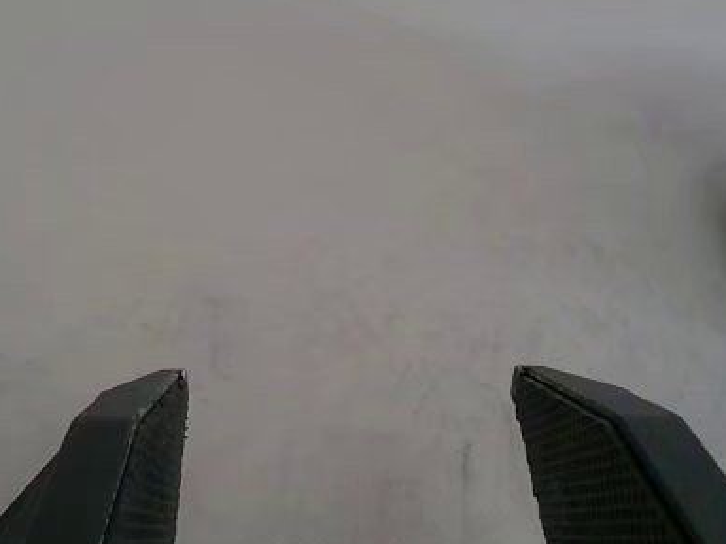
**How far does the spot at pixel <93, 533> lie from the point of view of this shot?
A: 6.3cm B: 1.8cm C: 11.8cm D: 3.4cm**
A

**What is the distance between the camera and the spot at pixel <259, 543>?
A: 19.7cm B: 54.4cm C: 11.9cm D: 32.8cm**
C

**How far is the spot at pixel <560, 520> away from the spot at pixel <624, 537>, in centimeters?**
1.8cm

